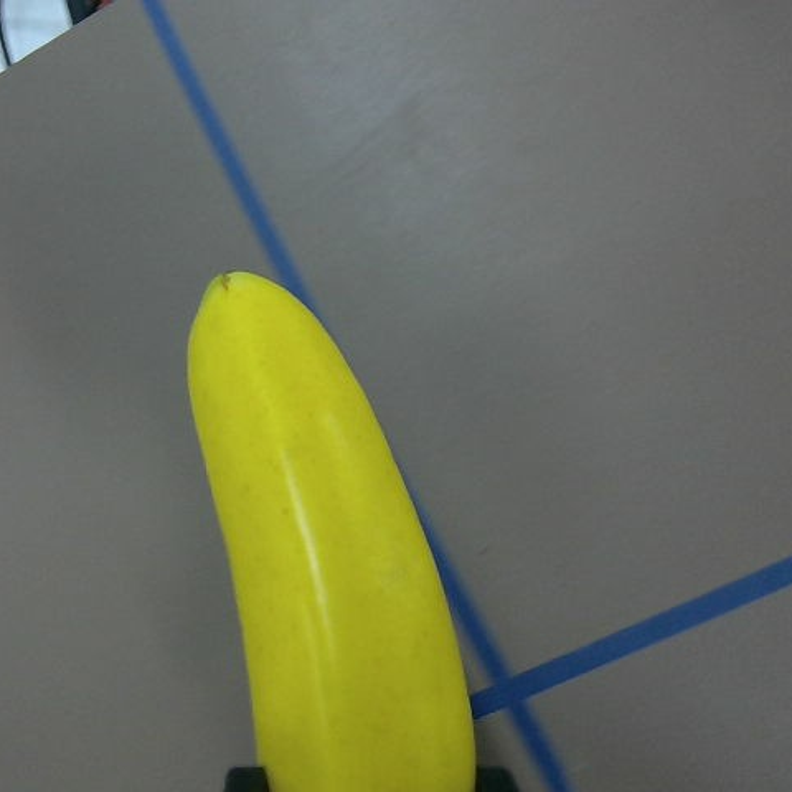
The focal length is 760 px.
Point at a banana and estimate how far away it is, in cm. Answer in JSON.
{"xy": [355, 669], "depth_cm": 14.9}
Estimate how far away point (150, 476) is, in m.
0.383
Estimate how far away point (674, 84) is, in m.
0.344
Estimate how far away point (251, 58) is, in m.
0.397
